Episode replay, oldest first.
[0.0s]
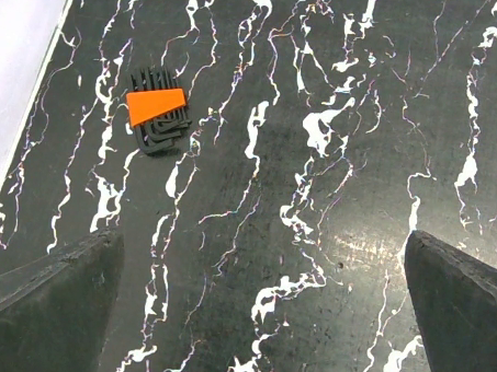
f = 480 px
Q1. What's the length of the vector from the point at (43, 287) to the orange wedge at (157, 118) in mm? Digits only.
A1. 321

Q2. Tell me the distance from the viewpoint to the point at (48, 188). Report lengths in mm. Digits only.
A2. 416

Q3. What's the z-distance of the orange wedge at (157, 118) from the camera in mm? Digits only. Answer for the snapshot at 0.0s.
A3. 409

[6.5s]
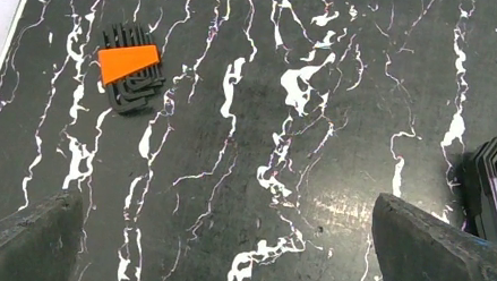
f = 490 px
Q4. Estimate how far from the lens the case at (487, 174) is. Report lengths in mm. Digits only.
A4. 322

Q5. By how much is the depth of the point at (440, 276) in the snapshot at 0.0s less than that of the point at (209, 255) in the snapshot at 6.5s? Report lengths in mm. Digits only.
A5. 253

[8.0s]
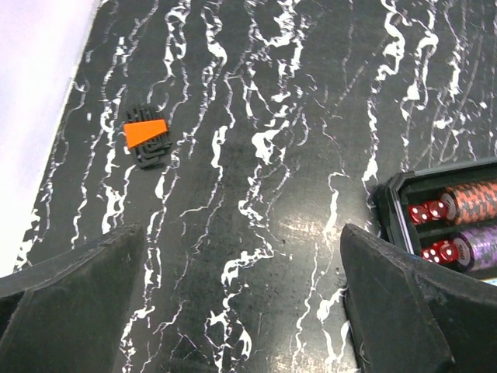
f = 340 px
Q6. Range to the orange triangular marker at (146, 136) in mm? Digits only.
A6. 396

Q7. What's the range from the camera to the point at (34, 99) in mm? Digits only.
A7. 410

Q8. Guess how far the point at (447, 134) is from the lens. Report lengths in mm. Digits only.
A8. 384

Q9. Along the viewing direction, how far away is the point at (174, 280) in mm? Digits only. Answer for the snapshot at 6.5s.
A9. 369

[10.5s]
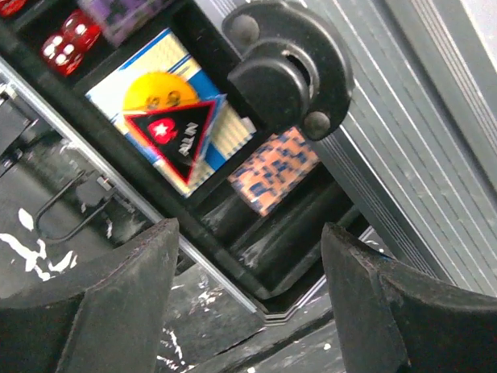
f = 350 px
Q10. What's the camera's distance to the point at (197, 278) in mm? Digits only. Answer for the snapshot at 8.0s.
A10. 365

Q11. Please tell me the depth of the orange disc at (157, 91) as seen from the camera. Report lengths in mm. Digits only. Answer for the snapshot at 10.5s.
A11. 221

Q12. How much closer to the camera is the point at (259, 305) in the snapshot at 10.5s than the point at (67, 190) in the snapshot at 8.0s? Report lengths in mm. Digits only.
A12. 148

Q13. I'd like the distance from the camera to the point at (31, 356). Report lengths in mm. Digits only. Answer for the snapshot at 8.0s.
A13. 70

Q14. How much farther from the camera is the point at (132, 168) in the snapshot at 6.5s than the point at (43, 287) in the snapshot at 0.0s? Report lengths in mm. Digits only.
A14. 293

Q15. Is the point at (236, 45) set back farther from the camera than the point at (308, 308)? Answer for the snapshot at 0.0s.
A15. yes

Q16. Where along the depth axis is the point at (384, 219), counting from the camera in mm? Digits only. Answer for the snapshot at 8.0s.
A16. 356

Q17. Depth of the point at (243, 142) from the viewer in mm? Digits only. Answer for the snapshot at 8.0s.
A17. 397

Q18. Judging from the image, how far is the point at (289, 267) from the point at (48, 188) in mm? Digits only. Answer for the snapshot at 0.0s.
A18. 217

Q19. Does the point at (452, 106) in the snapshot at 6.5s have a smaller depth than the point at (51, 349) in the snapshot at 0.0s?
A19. no

